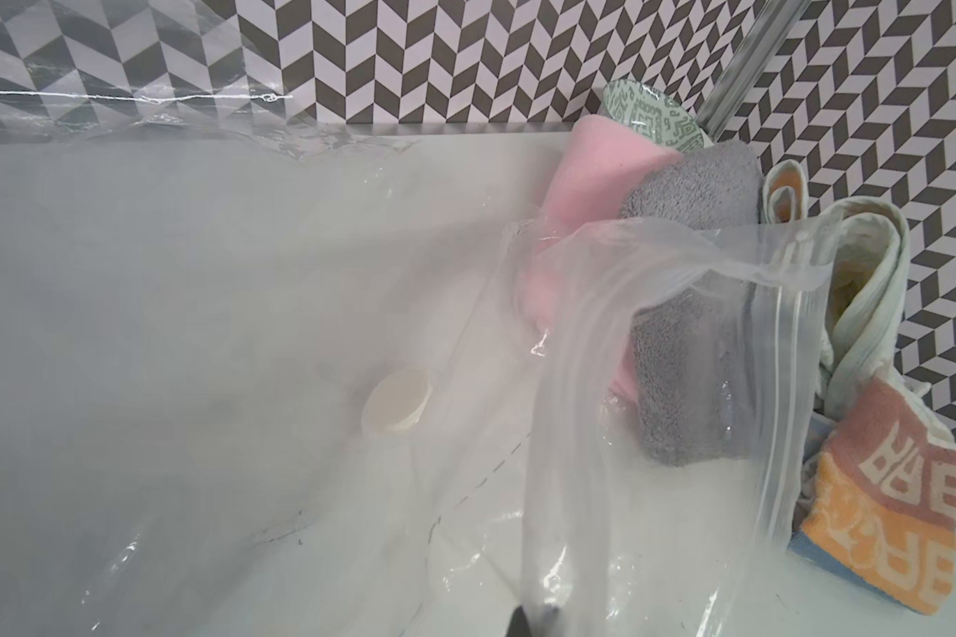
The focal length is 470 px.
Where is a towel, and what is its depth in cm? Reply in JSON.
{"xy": [892, 463], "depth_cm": 32.4}
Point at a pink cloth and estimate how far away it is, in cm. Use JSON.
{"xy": [609, 159], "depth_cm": 39.0}
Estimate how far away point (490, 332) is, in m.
0.360
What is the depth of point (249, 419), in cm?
27.2
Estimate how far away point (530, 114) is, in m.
0.533
